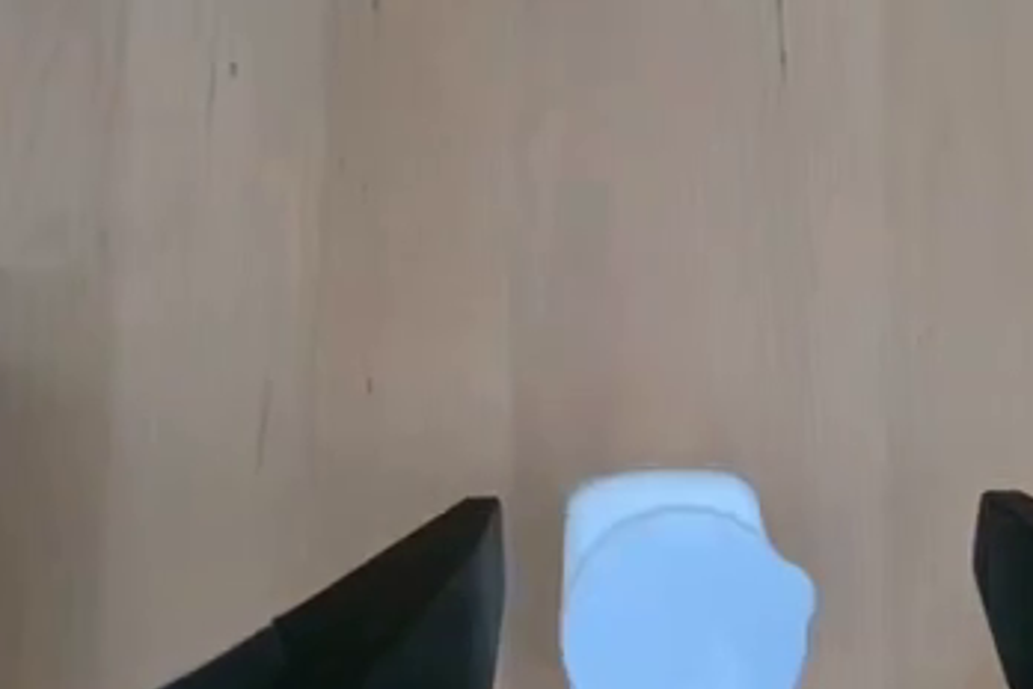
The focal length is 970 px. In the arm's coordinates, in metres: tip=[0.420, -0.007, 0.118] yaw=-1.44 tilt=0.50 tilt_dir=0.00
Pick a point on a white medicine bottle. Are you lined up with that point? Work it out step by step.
White medicine bottle: pixel (684, 610)
Where the gripper would land: (707, 536)
Error right in the image ~ -0.004 m
Error up in the image ~ -0.012 m
Image right, in the arm's axes = (cos(yaw), sin(yaw)) = (cos(-1.44), sin(-1.44)) = (0.130, -0.991)
Image up, in the arm's axes = (-sin(yaw), cos(yaw)) = (0.991, 0.130)
Move = error right * image right + error up * image up = -0.004 * (0.130, -0.991) + (-0.012) * (0.991, 0.130) = (-0.012, 0.002) m
Target = tip + move = (0.420, -0.007) + (-0.012, 0.002) = (0.408, -0.005) m
Length of the move = sqrt((-0.012)**2 + 0.002**2) = 0.012 m
Lined up (within 0.02 m)? 0.012 < 0.02, so yes
